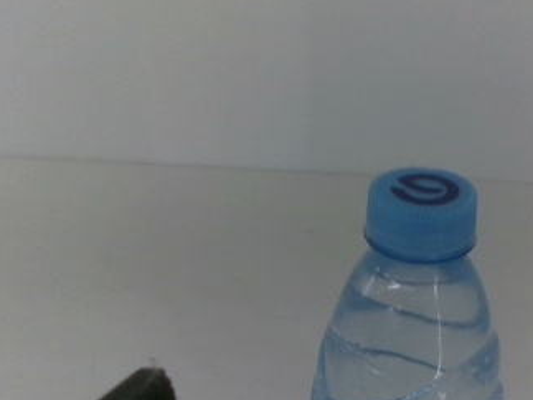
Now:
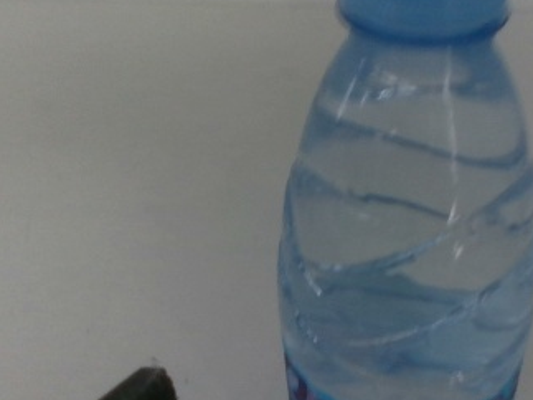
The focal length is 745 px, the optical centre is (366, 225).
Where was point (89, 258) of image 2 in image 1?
hidden
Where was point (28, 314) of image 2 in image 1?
out of view
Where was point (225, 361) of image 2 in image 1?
out of view
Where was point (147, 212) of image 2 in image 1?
[186, 348]
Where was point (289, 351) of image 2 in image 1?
out of view
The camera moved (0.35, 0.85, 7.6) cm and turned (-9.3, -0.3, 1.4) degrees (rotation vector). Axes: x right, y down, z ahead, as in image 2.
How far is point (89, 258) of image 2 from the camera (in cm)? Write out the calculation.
In image 1: hidden, so can't triangulate
Depth: about 30.8 cm
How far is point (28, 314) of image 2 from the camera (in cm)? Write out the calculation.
In image 1: out of view, so can't triangulate
Depth: about 28.1 cm
